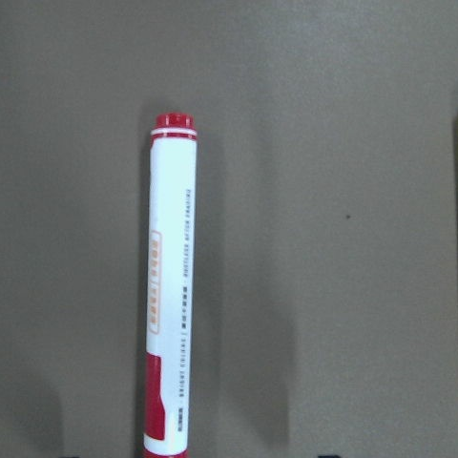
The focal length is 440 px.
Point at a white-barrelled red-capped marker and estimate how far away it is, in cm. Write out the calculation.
Position in the image: (175, 134)
Edges: (148, 285), (192, 285)
Apparent size = 192 - 148 = 44 px
Real size ~ 1.5 cm
Distance from the camera = focal length * real size / apparent size = 440 * 1.5 / 44 = 15.0 cm
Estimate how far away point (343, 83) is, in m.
0.158
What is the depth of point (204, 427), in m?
0.160
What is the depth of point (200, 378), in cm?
16.0
